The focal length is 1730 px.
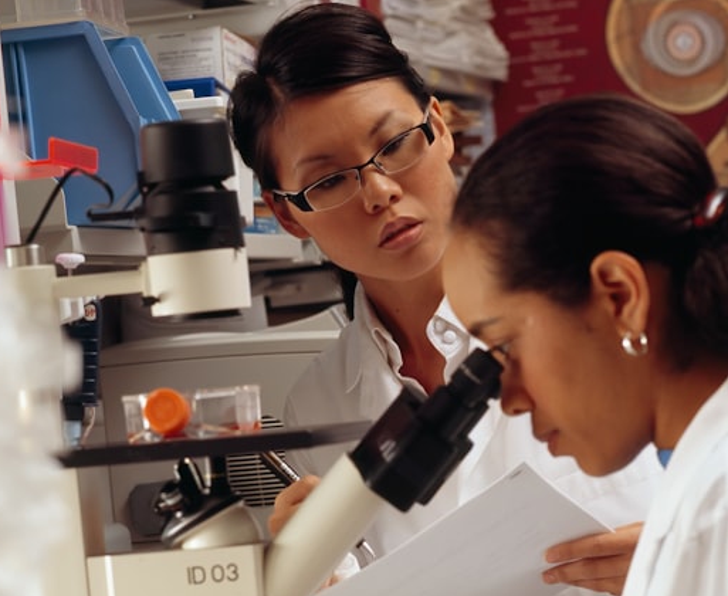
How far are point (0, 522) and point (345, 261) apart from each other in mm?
1706

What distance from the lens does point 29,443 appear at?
93cm

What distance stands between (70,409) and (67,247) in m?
0.46

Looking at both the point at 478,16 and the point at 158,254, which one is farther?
the point at 478,16

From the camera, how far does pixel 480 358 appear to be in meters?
1.58

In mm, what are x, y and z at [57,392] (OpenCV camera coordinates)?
(-187, 58, 1048)

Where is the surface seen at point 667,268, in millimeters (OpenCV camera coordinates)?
(274, -26, 1570)

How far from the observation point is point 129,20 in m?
3.21

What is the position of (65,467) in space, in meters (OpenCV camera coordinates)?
(-0.28, 0.16, 1.61)

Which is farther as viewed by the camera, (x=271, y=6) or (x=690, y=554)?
(x=271, y=6)

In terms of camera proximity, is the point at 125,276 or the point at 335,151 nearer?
the point at 125,276

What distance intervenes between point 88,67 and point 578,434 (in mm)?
1158

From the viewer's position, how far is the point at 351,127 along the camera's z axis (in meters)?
2.47

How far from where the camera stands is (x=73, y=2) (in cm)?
254

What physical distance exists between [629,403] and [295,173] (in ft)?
3.34

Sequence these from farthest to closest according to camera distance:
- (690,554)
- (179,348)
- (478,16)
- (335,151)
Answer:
(478,16) → (179,348) → (335,151) → (690,554)

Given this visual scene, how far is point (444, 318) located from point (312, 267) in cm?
108

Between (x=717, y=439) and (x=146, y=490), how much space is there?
0.90 metres

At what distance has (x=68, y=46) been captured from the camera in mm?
2512

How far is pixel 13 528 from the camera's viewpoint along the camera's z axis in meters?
0.90

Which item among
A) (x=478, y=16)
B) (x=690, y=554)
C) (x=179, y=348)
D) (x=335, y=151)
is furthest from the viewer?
(x=478, y=16)

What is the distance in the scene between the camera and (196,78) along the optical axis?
2880 mm

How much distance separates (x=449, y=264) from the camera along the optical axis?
1674mm
